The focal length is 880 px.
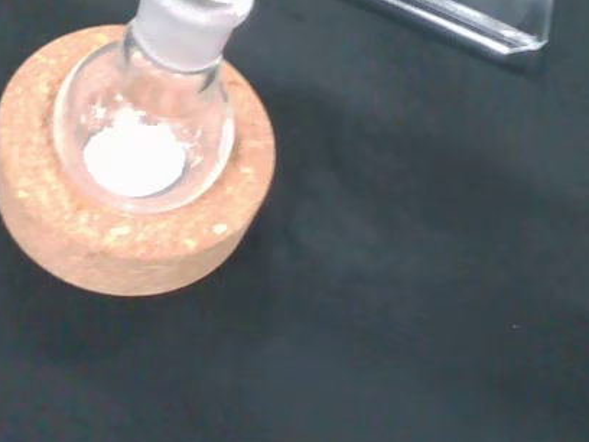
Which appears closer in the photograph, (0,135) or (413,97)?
(0,135)

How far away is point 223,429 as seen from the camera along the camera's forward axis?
26.0 cm

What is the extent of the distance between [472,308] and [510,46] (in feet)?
0.407

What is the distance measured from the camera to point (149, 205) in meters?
0.250

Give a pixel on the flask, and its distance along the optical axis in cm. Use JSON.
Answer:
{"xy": [140, 158], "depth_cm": 24.8}

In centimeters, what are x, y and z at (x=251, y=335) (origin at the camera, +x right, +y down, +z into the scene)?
(-1.3, 3.6, 27.5)

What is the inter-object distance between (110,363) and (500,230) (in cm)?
14.8

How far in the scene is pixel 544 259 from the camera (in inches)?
12.72

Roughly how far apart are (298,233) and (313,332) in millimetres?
35

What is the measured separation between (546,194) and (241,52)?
129mm

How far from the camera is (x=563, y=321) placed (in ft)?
1.029

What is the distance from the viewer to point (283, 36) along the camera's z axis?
0.332 metres

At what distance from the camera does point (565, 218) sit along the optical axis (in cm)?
33.5

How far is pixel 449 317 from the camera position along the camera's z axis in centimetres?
30.0

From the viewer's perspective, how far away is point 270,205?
0.976 feet

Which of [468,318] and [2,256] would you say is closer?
[2,256]

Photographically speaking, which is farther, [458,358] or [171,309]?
[458,358]

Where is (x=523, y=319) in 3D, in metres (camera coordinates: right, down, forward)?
(0.081, 0.035, 0.308)
